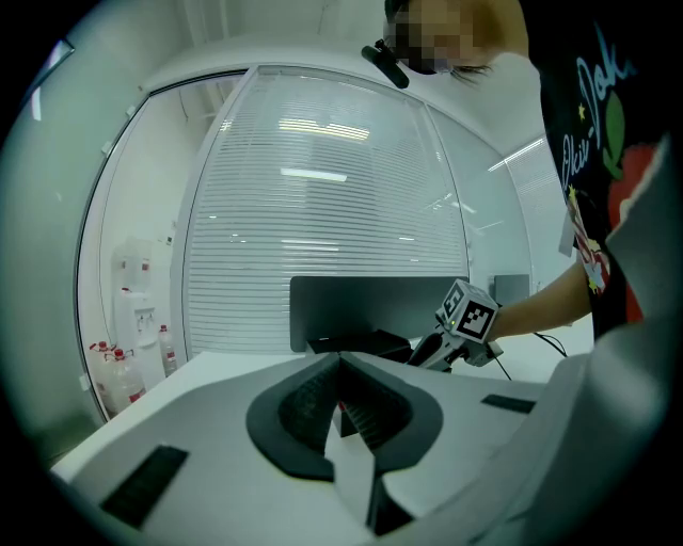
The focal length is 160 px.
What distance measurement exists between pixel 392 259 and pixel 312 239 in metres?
0.319

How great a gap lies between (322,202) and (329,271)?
264 mm

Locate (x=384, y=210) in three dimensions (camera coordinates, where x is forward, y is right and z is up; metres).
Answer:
(0.634, 0.182, 0.260)

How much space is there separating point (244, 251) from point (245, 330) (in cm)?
26.7

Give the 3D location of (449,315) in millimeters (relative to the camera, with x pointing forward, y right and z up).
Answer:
(234, 181, -70)

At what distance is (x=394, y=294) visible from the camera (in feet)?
1.901

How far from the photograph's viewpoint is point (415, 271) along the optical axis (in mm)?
646

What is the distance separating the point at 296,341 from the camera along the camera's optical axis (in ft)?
1.574

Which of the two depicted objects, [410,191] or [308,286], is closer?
[308,286]

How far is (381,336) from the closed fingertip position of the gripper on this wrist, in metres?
0.417

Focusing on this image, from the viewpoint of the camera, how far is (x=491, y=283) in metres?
0.761

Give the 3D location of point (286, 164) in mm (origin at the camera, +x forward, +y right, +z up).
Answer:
(557, -218, 435)

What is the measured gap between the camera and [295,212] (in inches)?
21.61

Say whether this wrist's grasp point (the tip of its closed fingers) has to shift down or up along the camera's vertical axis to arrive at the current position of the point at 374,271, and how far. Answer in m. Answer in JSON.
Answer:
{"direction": "up", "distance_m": 0.059}

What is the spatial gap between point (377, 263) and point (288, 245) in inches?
13.03

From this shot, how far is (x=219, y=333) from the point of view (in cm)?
44.8

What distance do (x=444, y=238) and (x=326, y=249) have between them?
59.3 cm

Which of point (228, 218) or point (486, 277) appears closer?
point (228, 218)

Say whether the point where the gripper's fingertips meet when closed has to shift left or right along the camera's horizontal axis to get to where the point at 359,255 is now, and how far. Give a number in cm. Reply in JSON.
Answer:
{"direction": "right", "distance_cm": 5.9}

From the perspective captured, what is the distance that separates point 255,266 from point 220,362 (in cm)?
33.0

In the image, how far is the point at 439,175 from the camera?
75.9 cm

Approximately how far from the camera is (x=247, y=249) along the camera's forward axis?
504 mm

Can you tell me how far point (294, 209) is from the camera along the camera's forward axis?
1.801 ft

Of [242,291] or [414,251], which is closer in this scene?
[242,291]

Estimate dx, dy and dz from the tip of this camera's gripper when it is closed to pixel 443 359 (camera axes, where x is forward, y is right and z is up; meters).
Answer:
(0.118, 0.166, -0.095)
